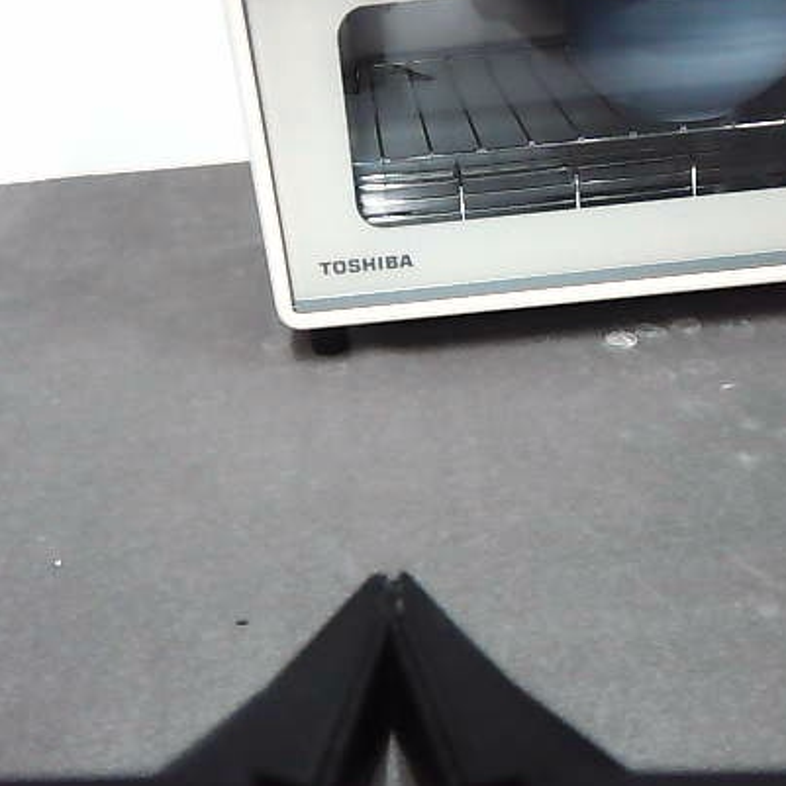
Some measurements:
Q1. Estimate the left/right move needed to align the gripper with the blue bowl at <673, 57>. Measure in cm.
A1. 11.5 centimeters to the right.

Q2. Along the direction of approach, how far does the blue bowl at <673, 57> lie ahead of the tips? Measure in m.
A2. About 0.278 meters.

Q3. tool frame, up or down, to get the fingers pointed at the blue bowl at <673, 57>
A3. Up.

